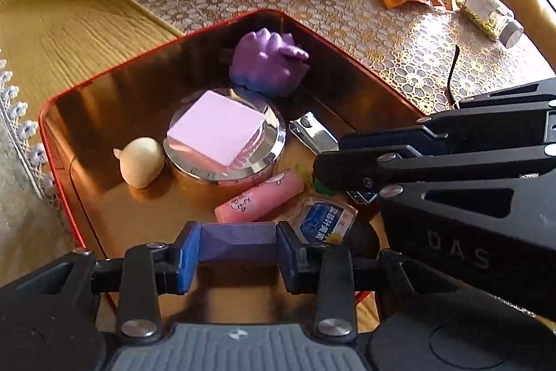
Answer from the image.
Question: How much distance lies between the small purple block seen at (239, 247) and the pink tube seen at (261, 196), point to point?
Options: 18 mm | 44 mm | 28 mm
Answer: 44 mm

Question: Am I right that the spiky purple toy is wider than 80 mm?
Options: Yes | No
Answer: No

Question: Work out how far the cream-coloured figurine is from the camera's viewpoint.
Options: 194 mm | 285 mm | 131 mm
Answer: 194 mm

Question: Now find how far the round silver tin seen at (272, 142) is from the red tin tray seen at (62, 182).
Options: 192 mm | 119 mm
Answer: 119 mm

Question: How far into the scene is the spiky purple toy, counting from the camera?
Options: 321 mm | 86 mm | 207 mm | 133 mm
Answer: 207 mm

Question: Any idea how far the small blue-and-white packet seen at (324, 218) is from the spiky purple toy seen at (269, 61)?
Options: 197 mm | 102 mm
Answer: 102 mm

